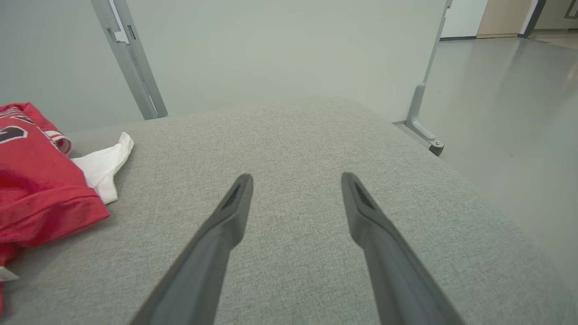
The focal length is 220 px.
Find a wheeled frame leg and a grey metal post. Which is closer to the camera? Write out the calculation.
Wheeled frame leg: at (414, 124), depth ≈ 97.9 cm
Grey metal post: at (113, 14), depth ≈ 53.2 cm
Compare the depths: 53.2 < 97.9
Answer: grey metal post
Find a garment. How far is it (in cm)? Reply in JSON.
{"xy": [51, 206], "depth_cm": 17.3}
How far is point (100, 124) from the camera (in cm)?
66.4
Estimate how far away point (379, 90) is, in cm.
86.6
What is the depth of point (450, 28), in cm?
327.2
